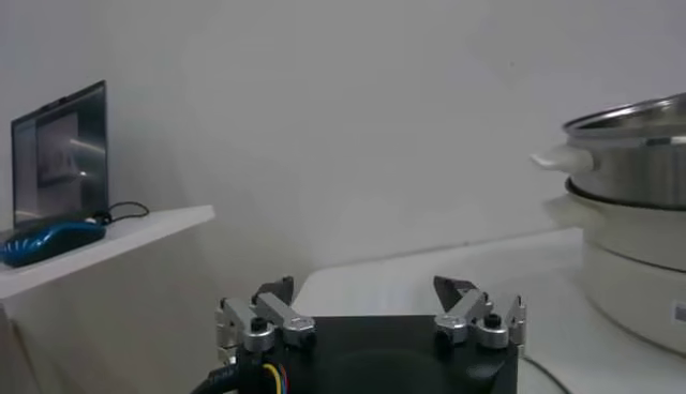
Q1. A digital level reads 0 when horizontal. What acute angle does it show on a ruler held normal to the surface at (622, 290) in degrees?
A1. 2

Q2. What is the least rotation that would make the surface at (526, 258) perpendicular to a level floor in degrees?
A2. 90

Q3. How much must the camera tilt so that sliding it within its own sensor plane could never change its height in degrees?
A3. 80

